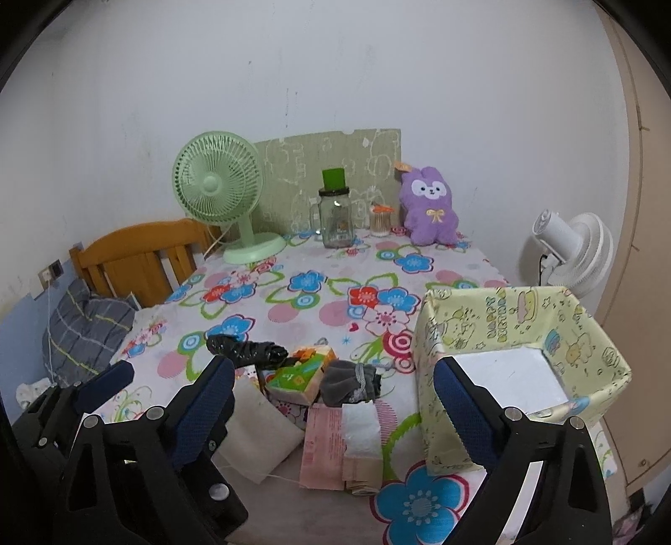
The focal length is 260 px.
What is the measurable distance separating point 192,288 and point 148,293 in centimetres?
55.8

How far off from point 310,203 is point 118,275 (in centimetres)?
89.0

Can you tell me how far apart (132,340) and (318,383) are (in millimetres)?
379

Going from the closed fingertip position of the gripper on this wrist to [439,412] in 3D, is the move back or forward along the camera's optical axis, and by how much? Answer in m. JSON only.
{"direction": "forward", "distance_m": 0.022}

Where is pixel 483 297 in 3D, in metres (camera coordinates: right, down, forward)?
(0.154, 0.010, 0.234)

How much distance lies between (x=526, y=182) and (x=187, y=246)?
44.39 inches

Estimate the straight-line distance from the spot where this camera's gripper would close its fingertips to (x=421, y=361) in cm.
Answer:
13.2

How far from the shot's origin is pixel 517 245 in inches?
27.75

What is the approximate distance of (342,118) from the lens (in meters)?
0.573

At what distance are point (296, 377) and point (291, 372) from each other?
1.2 centimetres

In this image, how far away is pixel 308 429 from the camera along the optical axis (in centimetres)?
21.9

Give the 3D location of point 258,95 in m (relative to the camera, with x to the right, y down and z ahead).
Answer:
(-0.205, -0.522, 0.539)

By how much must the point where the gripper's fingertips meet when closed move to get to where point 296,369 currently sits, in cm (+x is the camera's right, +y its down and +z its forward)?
(-4.1, 5.1, 13.7)

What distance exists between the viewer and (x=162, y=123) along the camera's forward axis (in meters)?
0.560

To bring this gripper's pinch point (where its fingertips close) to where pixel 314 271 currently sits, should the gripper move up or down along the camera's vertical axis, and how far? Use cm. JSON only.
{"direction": "up", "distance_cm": 6.9}

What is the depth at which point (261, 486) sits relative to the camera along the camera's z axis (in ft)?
0.581

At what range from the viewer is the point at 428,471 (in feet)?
0.552

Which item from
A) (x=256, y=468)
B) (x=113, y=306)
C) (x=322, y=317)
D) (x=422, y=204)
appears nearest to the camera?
(x=256, y=468)

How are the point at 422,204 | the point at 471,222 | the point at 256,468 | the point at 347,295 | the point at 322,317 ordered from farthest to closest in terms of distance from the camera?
the point at 471,222 → the point at 422,204 → the point at 347,295 → the point at 322,317 → the point at 256,468

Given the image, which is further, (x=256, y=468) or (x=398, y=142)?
(x=398, y=142)

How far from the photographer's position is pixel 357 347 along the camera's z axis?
32.8cm

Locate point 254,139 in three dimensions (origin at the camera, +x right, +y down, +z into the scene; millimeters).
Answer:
(-219, -409, 608)

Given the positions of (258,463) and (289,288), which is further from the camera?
(289,288)

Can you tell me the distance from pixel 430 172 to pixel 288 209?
0.407 meters

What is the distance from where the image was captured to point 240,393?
0.712ft

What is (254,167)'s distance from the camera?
46.8 centimetres
